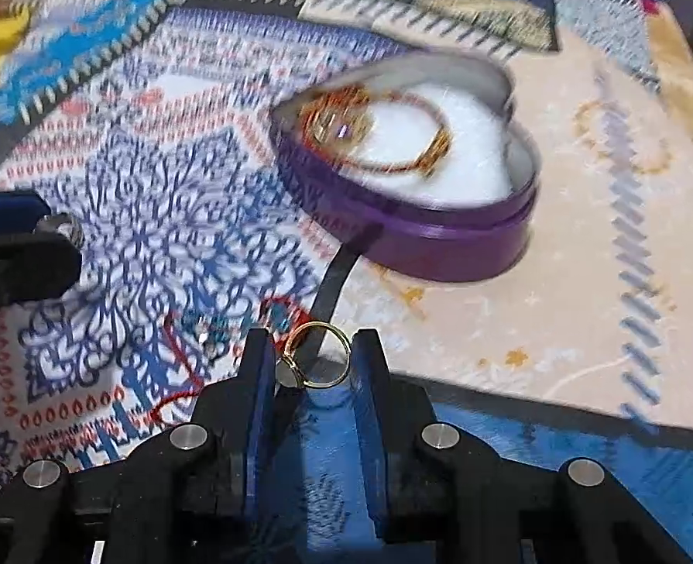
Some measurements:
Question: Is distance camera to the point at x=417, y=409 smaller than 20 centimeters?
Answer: yes

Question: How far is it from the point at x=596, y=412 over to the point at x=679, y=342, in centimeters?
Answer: roughly 4.5 centimeters

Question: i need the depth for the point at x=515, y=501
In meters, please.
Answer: roughly 0.067 meters

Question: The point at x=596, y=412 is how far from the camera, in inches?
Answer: roughly 4.7 inches

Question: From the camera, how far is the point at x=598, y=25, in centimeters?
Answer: roughly 44.0 centimeters

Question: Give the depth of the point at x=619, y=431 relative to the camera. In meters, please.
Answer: roughly 0.116 meters

